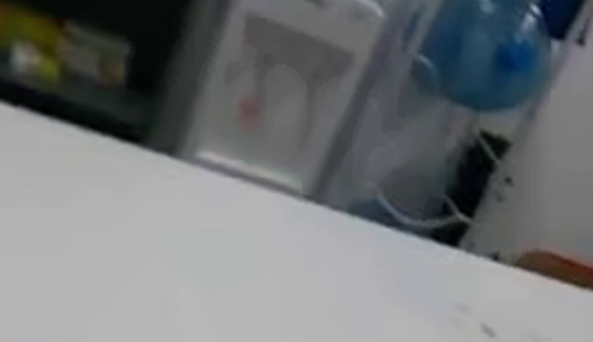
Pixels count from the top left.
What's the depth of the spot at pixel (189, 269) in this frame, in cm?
53.0 cm
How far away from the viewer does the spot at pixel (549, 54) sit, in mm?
1577 mm
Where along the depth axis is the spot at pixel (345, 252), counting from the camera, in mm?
647 mm
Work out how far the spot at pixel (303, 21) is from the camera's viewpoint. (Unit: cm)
151.5 cm
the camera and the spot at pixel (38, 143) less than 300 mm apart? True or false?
False
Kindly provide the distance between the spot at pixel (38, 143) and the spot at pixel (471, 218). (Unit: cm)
137.4 cm
